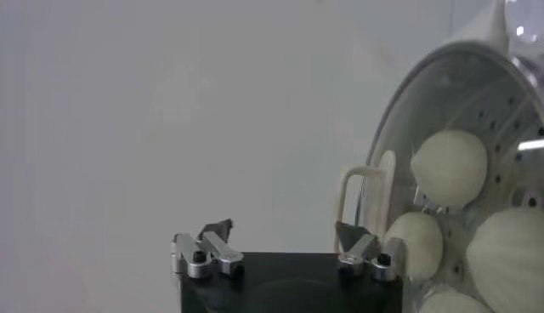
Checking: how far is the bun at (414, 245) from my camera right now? 0.294 m
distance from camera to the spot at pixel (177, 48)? 0.624 m
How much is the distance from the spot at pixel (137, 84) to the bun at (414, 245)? 0.611 m
